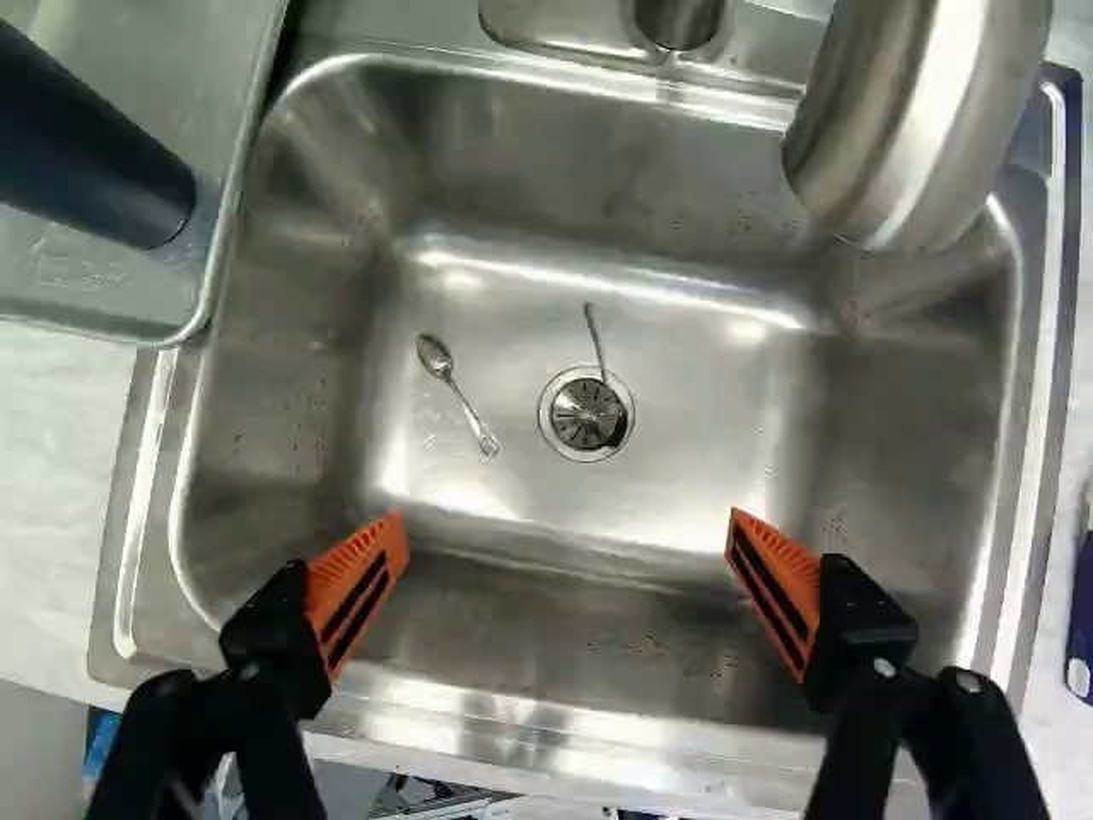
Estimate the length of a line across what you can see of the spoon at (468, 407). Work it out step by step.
Physical size ≈ 16.1 cm
Opposite edges: (420, 334), (497, 451)
Apparent size = √((497 - 420)² + (451 - 334)²) = 140 px
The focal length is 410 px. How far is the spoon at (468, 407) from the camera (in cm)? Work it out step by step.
Distance from the camera = focal length × physical size / apparent size = 410 × 16.1 / 140 = 47.2 cm
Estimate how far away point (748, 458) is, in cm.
47.3
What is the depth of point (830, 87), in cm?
9.4
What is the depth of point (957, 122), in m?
0.084
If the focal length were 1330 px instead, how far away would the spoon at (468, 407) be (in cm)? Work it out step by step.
Distance from the camera = focal length × physical size / apparent size = 1330 × 16.1 / 140 = 153.0 cm
